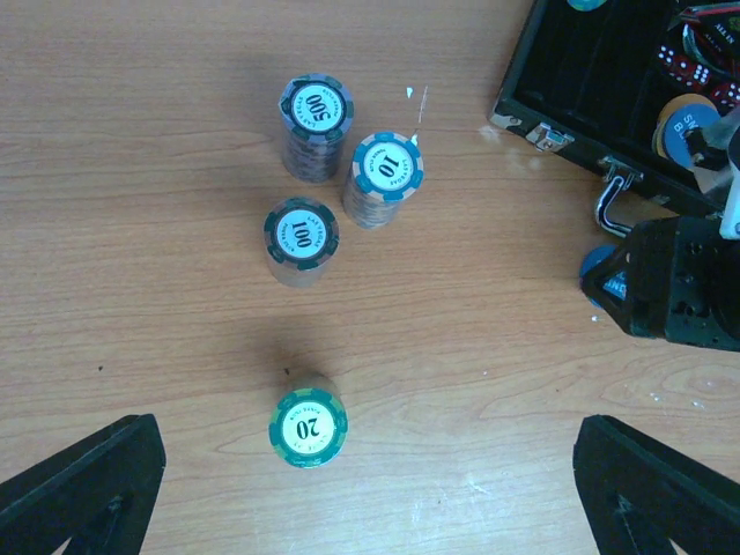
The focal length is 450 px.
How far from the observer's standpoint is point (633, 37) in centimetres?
33.9

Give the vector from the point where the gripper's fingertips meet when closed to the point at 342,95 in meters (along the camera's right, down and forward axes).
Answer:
(-0.013, -0.136, 0.152)

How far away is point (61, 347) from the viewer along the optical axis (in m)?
0.276

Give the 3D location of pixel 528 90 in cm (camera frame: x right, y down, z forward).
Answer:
(11.2, -12.9, 30.7)

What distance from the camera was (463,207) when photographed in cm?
32.6

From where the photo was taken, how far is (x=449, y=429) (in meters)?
0.307

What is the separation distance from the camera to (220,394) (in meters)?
0.287

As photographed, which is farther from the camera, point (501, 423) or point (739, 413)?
point (739, 413)

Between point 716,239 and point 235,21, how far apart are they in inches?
12.87

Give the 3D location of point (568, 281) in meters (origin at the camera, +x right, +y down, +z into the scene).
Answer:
(0.149, 0.001, 0.332)

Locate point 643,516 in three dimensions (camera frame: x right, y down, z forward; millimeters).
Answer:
(46, 39, 74)

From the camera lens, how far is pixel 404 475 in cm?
29.9

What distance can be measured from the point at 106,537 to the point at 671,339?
250 mm

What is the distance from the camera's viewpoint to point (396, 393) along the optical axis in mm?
304

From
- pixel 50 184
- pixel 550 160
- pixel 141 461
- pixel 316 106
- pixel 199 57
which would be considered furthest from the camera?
pixel 550 160

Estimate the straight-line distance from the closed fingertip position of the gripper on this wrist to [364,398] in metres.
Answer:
0.210

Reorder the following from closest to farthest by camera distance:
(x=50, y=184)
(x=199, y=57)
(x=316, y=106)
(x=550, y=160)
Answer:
(x=316, y=106) → (x=50, y=184) → (x=199, y=57) → (x=550, y=160)

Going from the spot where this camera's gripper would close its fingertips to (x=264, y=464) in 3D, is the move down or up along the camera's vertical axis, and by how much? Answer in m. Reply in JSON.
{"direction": "down", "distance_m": 0.083}

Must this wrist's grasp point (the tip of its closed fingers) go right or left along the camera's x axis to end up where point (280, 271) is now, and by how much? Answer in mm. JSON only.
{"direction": "left", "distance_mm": 49}

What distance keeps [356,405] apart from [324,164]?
15.7 centimetres

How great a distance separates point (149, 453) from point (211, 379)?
0.676 feet

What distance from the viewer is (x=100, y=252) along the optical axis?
28.5 centimetres

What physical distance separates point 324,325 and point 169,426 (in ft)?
0.377

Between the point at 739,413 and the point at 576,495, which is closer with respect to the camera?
the point at 576,495

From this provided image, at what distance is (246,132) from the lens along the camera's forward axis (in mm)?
307

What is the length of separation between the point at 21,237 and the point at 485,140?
1.041ft

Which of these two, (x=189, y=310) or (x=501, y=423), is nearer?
(x=189, y=310)
